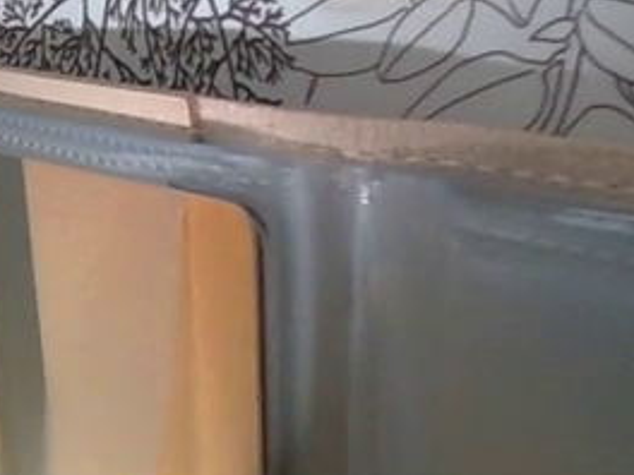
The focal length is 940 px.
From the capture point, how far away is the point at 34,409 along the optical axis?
0.113 meters

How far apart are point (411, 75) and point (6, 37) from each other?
60mm

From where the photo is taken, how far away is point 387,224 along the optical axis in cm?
7.9

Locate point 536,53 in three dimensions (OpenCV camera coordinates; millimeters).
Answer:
(18, -15, 78)

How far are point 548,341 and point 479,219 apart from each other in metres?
0.011

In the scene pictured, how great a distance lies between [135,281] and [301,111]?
25mm

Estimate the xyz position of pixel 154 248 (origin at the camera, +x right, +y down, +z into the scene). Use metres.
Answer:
(-0.016, 0.001, 0.093)

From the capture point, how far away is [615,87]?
74mm

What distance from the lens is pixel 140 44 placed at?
104mm

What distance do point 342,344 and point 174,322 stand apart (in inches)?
0.77

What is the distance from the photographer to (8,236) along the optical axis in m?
0.109

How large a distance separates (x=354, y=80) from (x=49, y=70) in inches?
1.80

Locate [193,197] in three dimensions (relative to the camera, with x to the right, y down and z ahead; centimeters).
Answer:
(-1.2, -0.4, 8.9)

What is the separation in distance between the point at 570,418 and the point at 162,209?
4.3 centimetres

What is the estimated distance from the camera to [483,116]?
0.267 ft

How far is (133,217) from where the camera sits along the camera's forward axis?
0.311 feet

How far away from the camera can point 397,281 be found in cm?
7.9

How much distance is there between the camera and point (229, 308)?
0.088 m

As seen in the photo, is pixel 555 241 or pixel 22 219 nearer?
pixel 555 241
